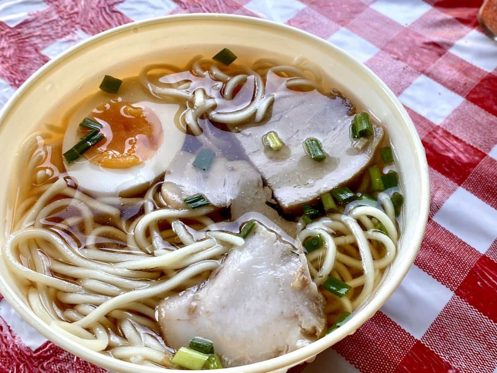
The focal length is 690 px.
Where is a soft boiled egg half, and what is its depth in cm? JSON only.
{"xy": [124, 146], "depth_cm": 29.1}
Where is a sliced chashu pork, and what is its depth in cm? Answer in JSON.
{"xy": [249, 303], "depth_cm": 25.1}
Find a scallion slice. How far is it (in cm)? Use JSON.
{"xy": [82, 147], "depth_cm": 28.8}
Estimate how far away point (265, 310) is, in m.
0.250
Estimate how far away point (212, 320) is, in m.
0.248
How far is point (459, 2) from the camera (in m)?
0.391
